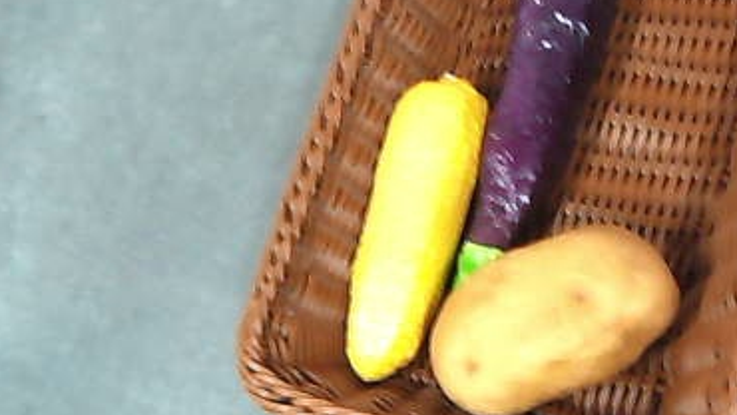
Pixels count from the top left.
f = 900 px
<question>Which edge of the photo, left or right, is the purple eggplant nearer to?</question>
<answer>right</answer>
<question>To remove the purple eggplant from the shot by discarding one half, right or left, which half goes?</question>
<answer>right</answer>
